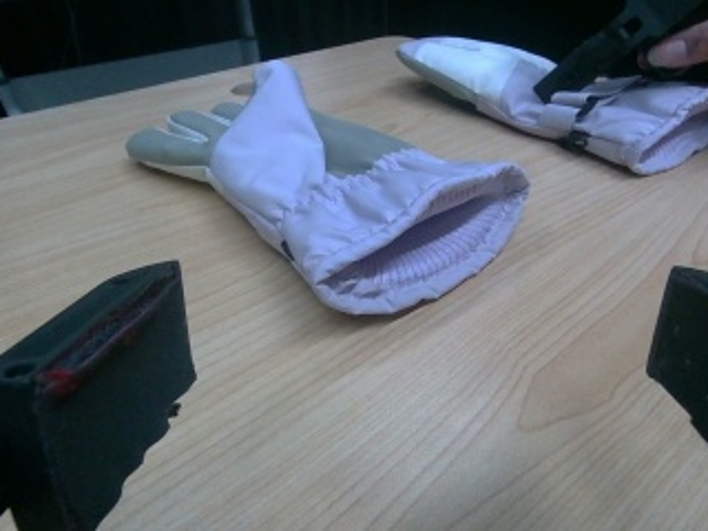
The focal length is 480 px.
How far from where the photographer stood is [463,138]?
1.100ft

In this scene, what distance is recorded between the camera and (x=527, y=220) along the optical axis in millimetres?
246

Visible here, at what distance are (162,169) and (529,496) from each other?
267 millimetres

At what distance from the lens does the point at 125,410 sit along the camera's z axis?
0.072m

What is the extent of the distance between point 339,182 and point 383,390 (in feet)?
0.336

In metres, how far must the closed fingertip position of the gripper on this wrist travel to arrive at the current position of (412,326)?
0.076

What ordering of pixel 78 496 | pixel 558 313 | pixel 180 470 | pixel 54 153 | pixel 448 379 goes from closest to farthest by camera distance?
1. pixel 78 496
2. pixel 180 470
3. pixel 448 379
4. pixel 558 313
5. pixel 54 153

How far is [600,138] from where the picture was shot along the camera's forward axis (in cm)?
28.8

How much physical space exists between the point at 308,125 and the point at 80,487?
0.743ft

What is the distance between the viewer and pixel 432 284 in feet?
0.651

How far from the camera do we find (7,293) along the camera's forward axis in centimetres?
21.8

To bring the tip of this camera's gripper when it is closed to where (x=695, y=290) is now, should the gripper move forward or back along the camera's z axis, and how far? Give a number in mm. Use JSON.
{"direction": "back", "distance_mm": 35}

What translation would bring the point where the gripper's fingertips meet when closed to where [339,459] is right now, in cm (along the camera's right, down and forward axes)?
(-1.9, 5.0, 2.9)

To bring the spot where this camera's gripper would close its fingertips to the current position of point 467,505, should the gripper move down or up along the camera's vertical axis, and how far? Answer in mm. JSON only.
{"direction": "down", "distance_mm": 58}

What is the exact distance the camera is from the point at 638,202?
254mm

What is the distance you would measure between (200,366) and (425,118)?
271mm

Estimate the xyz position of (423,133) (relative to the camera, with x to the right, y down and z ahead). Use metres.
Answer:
(0.051, -0.095, 0.346)

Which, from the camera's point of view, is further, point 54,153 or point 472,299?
point 54,153

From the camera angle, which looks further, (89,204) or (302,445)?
(89,204)

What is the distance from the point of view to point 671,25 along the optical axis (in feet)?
0.874

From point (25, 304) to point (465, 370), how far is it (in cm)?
18.7

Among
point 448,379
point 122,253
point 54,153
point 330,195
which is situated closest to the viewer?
point 448,379

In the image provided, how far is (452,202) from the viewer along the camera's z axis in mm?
204

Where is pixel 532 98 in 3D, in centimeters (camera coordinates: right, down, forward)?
(12.9, -12.1, 34.1)

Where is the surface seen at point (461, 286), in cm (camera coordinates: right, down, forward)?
(4.6, 0.9, 20.5)

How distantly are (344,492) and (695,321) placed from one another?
0.098 meters
